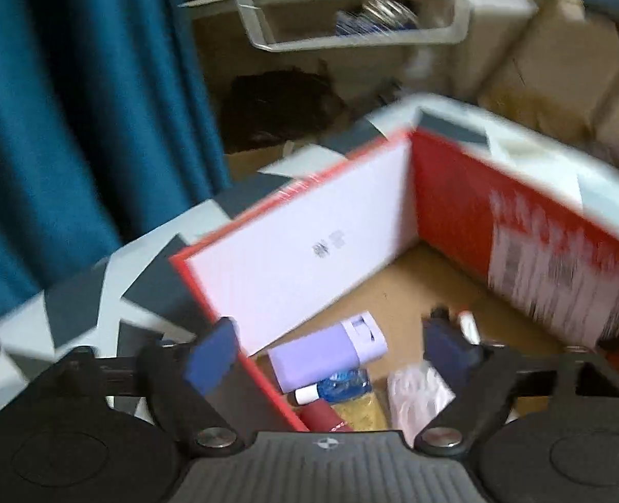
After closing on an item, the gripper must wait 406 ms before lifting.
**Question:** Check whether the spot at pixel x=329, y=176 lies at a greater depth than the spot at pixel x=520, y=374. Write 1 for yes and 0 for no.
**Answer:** 1

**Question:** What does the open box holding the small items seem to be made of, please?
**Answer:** The open box seems to be made of cardboard.

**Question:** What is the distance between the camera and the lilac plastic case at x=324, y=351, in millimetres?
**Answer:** 275 mm

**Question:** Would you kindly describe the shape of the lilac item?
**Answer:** A rectangular block with rounded edges

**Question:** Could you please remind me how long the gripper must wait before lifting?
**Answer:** 406 ms

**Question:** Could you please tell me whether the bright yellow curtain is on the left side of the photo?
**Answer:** It's on the left, but it's blue.

